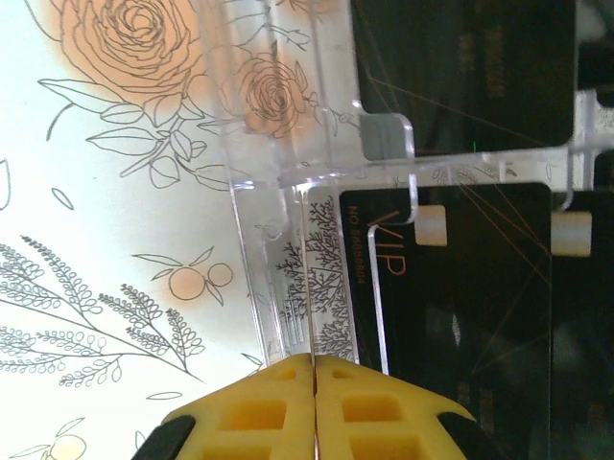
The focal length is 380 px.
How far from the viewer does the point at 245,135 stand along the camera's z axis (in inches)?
4.82

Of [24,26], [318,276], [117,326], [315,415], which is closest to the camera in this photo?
[315,415]

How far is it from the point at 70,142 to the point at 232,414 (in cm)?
8.4

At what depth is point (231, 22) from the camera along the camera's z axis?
0.115 meters

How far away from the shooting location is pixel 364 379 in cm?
7.6

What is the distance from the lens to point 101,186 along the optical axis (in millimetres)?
106

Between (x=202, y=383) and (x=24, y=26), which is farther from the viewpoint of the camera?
(x=202, y=383)

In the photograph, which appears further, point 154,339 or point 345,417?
point 154,339

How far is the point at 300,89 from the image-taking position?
5.05 inches

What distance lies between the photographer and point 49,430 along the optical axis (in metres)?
0.110

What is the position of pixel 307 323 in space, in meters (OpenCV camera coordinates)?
(-0.001, 0.036, 0.143)

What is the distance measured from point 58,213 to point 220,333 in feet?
0.202

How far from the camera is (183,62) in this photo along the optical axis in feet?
0.364

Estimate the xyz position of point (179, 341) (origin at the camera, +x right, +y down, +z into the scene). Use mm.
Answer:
(-43, 37, 123)

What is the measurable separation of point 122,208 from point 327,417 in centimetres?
8.4

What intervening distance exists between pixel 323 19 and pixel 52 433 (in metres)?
0.157

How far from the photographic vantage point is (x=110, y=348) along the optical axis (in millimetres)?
114
